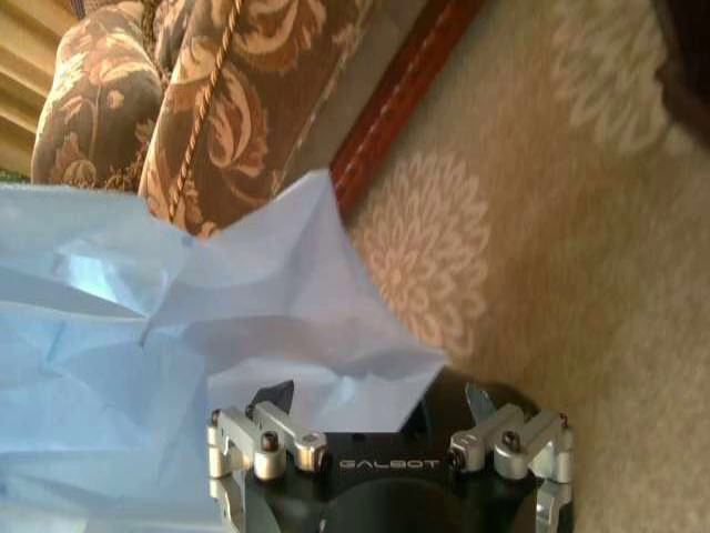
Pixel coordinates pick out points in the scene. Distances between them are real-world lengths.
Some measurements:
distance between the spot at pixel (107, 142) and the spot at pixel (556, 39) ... 0.887 metres
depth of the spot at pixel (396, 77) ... 0.695 metres
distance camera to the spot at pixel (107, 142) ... 0.759 metres
